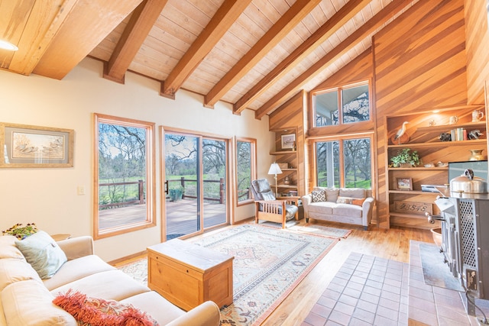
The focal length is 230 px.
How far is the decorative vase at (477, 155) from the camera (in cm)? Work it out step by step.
Endpoints: (469, 158), (484, 158)
True size: about 25.0 cm
Size in the image = 484 - 469 = 15 px
Depth = focal length * true size / size in the image = 230 * 25.0 / 15 = 383.3 cm
